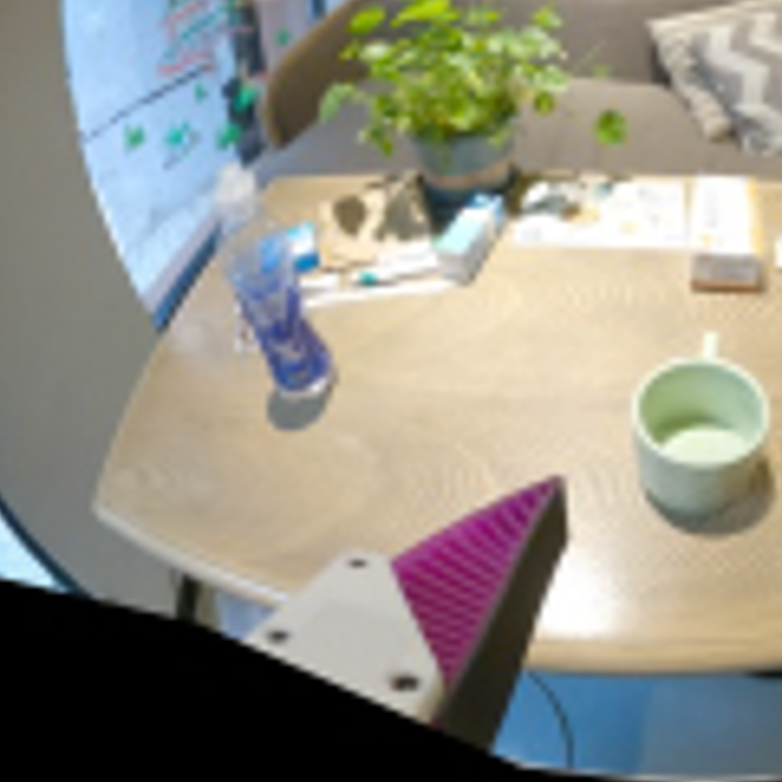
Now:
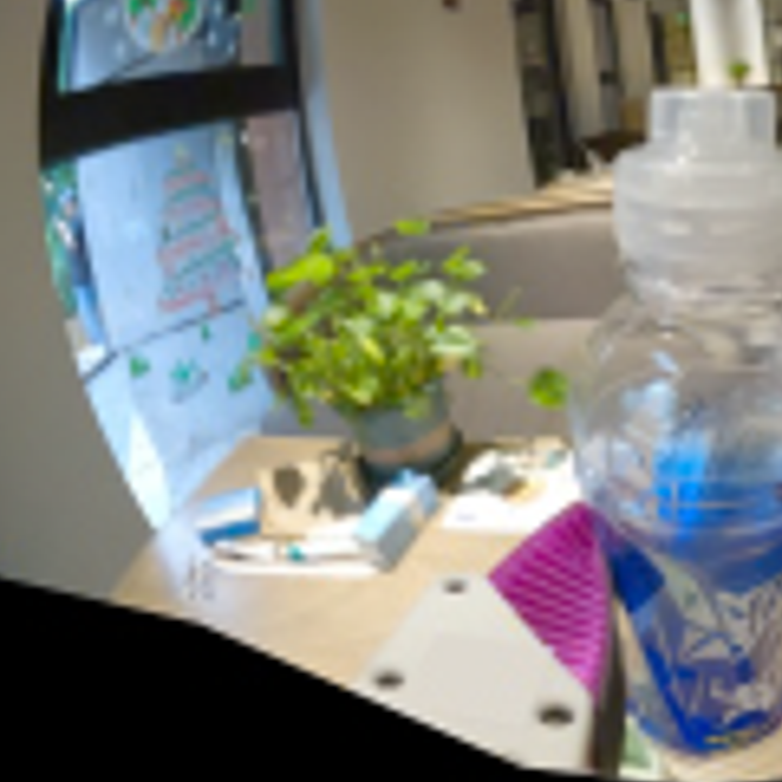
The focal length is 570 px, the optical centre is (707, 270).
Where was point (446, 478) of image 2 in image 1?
[505, 204]
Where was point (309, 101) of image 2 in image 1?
out of view
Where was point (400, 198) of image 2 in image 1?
out of view
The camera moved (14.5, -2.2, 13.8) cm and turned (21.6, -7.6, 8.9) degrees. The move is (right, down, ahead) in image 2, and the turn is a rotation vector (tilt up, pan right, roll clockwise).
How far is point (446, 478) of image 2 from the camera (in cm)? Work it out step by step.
Same point in image 1: (505, 204)
Lens distortion: too large to triangulate
Estimated depth ≈ 58.4 cm
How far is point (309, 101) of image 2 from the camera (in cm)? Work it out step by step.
Same point in image 1: out of view, so can't triangulate
Estimated depth ≈ 155.9 cm
